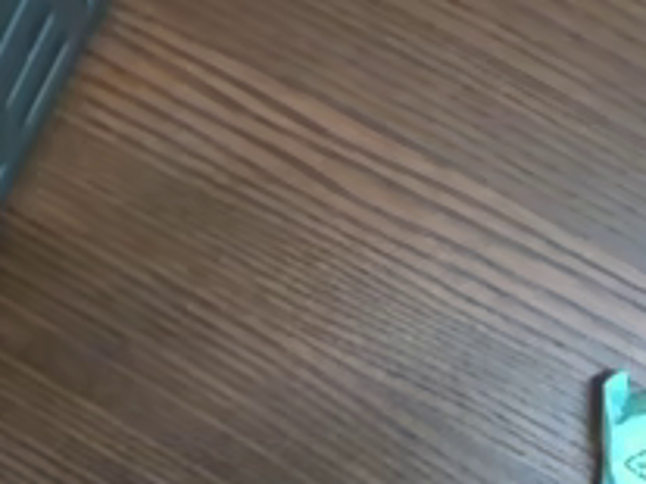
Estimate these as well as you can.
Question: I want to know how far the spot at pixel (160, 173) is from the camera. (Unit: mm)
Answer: 329 millimetres.

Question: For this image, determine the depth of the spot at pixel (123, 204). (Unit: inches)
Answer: Maybe 12.9 inches.

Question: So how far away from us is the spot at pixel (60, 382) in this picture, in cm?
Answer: Around 32.1 centimetres.

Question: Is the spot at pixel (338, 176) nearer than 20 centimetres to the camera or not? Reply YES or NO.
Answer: NO

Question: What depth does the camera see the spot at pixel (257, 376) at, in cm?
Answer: 31.8 centimetres, roughly.

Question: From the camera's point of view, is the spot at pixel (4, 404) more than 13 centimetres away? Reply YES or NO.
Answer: YES

